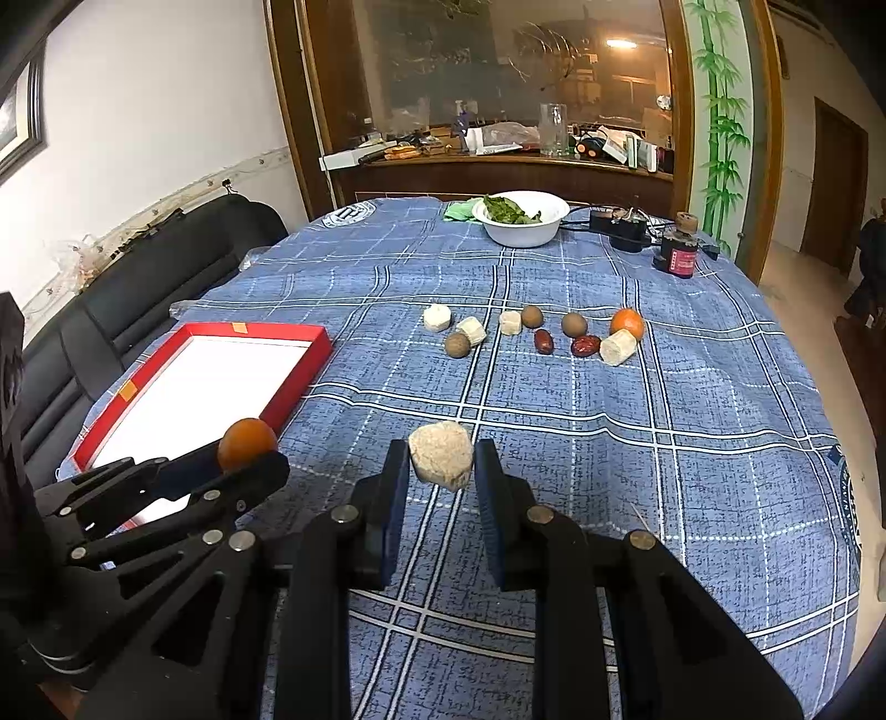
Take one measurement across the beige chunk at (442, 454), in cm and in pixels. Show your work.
Physical span ≈ 2.4 cm
Edges: (436, 423), (449, 489)
Span in pixels = √((449 - 436)² + (489 - 423)²) = 67 px
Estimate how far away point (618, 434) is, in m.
0.21
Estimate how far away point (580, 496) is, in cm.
17.8
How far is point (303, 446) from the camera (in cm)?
23.3
